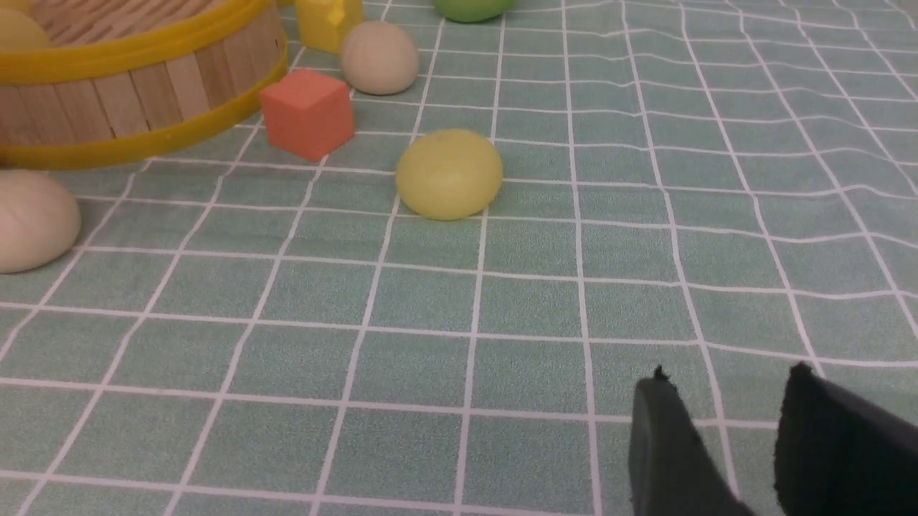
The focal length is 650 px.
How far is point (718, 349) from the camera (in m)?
0.253
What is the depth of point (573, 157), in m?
0.369
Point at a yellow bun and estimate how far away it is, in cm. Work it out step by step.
Location: (448, 174)
Endpoints: (395, 174), (503, 174)
Span in the image = 503 - 395 = 108 px
Real span ≈ 5.1 cm
Distance from the camera = focal length · real span / span in the image = 650 · 5.1 / 108 = 30.7 cm
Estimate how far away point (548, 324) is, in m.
0.267
